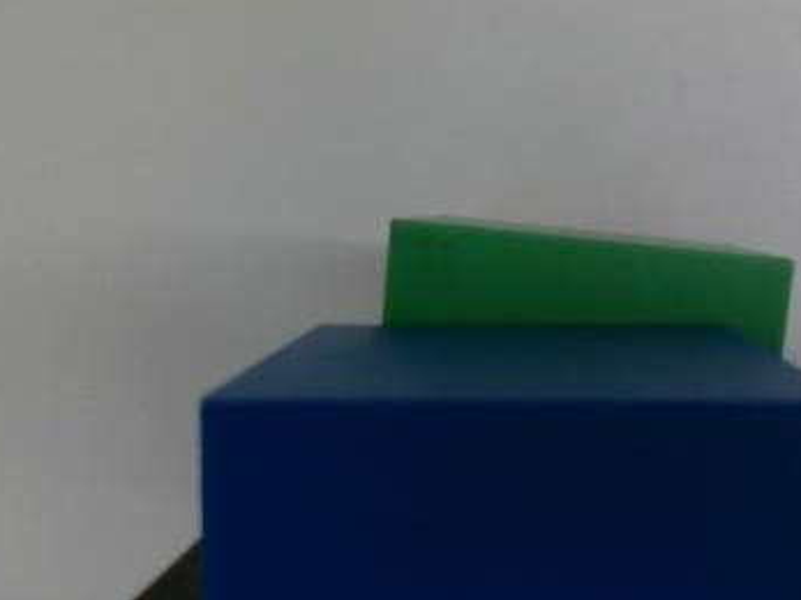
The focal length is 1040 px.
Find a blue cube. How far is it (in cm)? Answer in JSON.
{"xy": [527, 511], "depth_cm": 8.5}
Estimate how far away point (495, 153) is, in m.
0.217
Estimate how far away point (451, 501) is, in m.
0.085
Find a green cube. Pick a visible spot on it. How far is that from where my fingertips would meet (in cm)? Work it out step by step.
Where the fingertips would meet: pixel (533, 586), depth: about 11.9 cm
Green cube: pixel (476, 273), depth: about 14.1 cm
Forward = object depth - fingertip depth = 14.1 - 11.9 = 2.2 cm
Right of the fingertips: about -0.6 cm
Down from the fingertips: about -3.6 cm
Total distance = sqrt(forward^2 + right^2 + down^2) = sqrt(2.2^2 + (-0.6)^2 + (-3.6)^2) = 4.3 cm
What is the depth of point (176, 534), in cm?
22.9
